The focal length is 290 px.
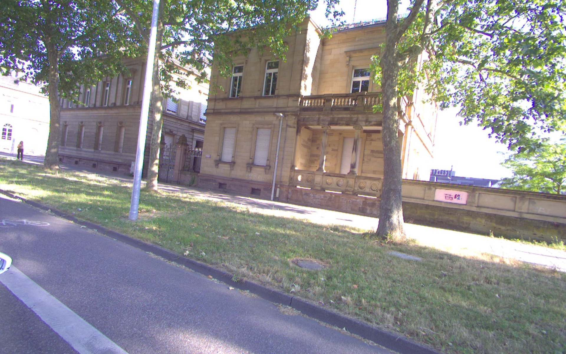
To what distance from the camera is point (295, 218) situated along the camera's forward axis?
9.70 metres

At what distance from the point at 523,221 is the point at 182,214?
38.7 ft

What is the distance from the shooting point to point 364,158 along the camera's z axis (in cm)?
1536

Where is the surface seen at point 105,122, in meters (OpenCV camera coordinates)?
(-15.71, -5.28, 25.63)

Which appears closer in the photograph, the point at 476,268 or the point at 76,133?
the point at 476,268

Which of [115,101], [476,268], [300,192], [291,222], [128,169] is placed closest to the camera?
[476,268]

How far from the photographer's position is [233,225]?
7232 millimetres

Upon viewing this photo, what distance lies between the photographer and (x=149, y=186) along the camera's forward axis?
12.8 meters

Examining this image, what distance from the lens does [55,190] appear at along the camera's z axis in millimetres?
10660

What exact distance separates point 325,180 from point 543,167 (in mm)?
10908

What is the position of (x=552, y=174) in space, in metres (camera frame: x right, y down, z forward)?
(13.70, -0.53, 14.86)

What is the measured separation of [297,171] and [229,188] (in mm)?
4696

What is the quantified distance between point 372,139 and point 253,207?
7.47m

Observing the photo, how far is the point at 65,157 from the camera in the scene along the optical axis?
29.4 meters

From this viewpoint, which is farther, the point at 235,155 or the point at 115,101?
the point at 115,101

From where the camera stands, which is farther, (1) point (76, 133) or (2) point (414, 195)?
(1) point (76, 133)

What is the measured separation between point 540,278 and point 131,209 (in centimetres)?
946

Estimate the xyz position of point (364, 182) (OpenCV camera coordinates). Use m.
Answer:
(3.73, -0.13, 13.46)

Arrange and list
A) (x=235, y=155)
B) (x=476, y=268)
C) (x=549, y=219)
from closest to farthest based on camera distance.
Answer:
(x=476, y=268) < (x=549, y=219) < (x=235, y=155)

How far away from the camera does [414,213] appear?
40.7 ft

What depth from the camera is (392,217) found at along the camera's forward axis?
7.38 m

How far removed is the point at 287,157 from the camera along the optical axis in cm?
1556

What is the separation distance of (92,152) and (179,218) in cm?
2443
